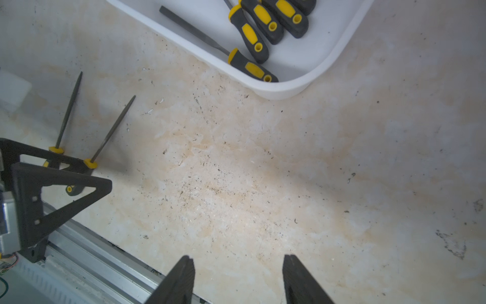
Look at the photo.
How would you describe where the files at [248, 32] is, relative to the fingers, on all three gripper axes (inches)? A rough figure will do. 0 inches right, 5 inches up, 6 inches forward.
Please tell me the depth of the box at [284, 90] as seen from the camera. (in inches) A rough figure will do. 5 inches.
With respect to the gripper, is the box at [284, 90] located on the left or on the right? Right.
